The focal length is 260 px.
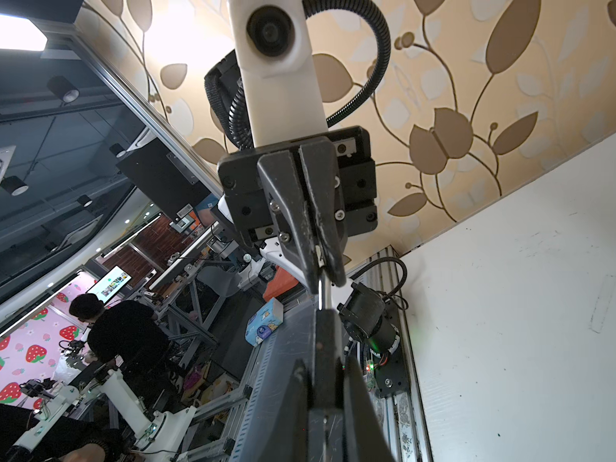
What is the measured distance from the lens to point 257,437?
635mm

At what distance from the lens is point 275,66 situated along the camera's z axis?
134mm

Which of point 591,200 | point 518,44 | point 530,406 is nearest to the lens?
point 530,406

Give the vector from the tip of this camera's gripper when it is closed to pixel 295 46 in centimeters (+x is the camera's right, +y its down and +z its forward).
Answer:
(-1.2, -13.5, 3.3)

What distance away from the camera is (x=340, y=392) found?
8.1 centimetres

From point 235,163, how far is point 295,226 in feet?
0.210

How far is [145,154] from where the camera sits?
2.696ft

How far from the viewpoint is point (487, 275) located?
48.7 cm

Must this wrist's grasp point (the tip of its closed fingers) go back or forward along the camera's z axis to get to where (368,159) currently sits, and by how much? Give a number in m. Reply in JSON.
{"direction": "forward", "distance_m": 0.086}

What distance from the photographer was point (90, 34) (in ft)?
2.161

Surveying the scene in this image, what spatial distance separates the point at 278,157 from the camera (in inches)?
5.90

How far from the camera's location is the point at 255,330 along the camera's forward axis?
92.8 centimetres

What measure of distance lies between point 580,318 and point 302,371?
466 mm

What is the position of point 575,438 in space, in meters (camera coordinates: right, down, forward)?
(0.300, 0.219, 0.273)

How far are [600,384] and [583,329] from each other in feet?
0.224

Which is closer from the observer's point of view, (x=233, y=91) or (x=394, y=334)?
(x=233, y=91)

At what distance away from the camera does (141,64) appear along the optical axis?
0.671 meters

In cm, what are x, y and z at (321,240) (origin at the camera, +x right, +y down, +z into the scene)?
(0.7, 0.4, 12.1)

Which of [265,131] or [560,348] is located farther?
[560,348]

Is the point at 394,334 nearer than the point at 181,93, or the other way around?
the point at 394,334

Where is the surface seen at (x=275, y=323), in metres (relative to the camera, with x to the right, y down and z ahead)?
(-0.107, 0.302, 0.919)

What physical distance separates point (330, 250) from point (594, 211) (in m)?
0.582

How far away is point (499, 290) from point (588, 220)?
0.186 m

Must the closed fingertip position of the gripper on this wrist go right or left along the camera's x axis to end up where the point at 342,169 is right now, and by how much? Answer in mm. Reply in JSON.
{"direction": "right", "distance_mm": 19}

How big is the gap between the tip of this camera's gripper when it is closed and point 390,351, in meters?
0.477

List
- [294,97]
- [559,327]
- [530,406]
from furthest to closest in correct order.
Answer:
1. [559,327]
2. [530,406]
3. [294,97]

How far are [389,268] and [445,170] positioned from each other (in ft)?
0.946
